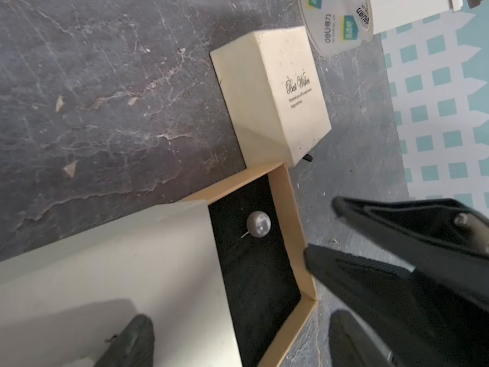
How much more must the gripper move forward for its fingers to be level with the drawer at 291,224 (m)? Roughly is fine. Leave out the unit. 0.09
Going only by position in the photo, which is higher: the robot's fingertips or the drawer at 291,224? the drawer at 291,224
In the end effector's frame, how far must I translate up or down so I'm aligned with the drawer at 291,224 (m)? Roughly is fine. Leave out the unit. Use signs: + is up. -0.03
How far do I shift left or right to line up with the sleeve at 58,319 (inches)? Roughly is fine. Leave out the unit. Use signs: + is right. -2
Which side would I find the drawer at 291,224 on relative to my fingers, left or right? right
